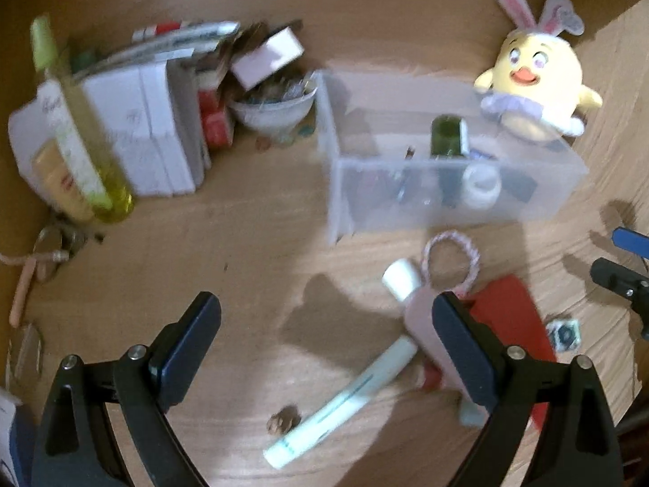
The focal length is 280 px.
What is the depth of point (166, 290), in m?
0.180
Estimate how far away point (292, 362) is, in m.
0.152
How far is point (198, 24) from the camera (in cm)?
24.8
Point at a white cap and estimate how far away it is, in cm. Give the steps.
Location: (402, 277)
Endpoints: (389, 290), (415, 267)
Span in the image = √((415 - 389)² + (290 - 267)²) = 35 px
True span ≈ 2.3 cm
Distance from the camera = focal length · true span / span in the image = 280 · 2.3 / 35 = 18.4 cm
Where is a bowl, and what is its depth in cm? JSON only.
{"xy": [273, 120], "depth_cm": 27.3}
